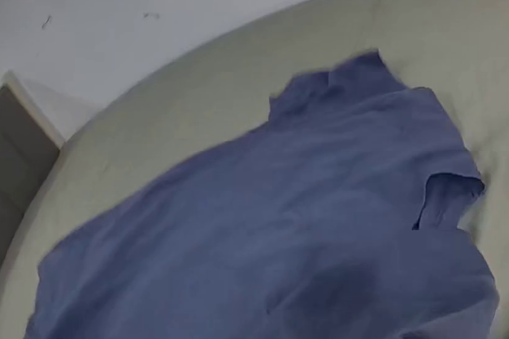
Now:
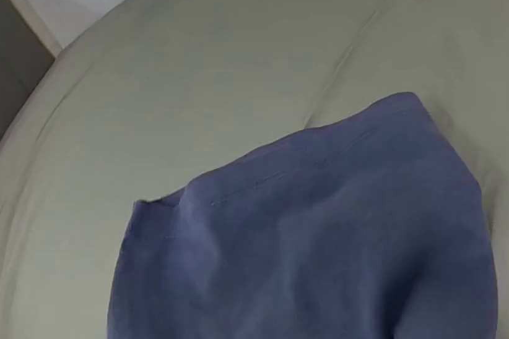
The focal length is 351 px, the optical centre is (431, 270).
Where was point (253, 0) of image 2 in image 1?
[272, 76]
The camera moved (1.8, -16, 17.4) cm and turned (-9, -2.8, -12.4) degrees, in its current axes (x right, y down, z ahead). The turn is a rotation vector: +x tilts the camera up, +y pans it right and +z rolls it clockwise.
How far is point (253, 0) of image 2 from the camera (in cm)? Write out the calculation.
Match in image 1: (272, 76)
Lens distortion: too large to triangulate
Depth by eye ≈ 23.7 cm
